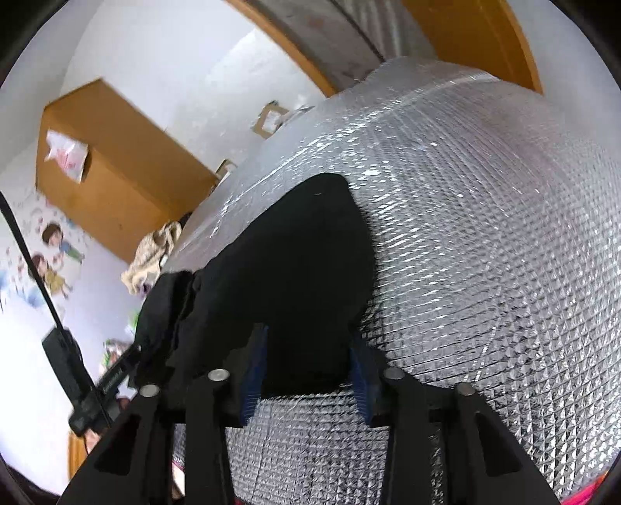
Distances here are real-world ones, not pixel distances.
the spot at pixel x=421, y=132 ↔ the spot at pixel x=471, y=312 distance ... 191 millimeters
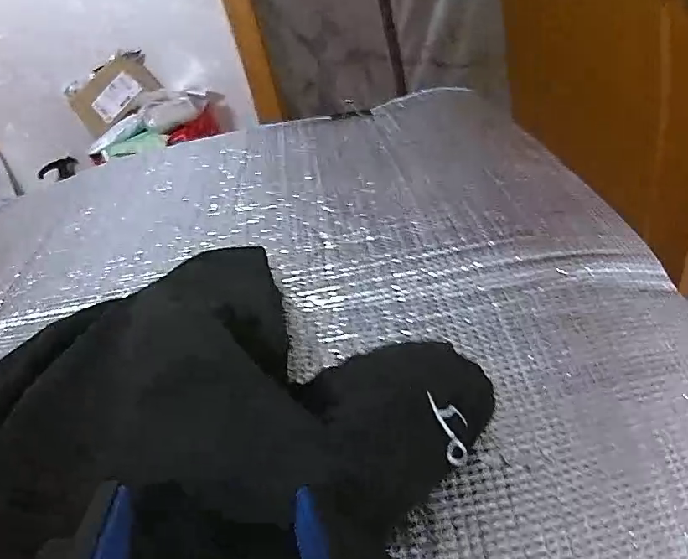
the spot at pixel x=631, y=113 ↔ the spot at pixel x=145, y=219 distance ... 966 millimeters
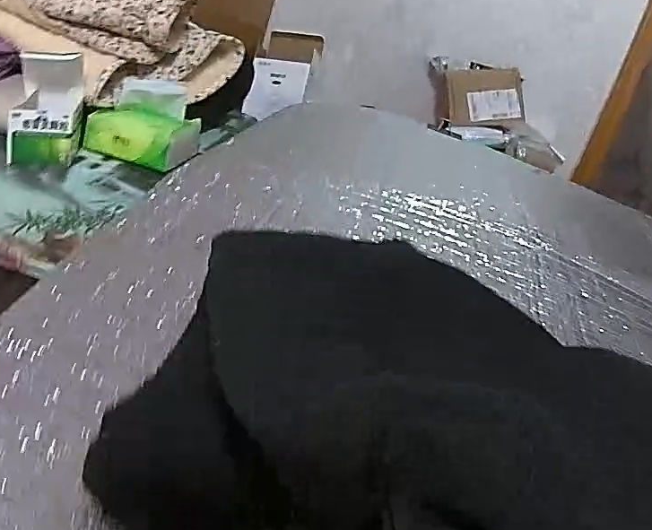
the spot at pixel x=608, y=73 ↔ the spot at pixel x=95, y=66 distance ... 1296 millimeters
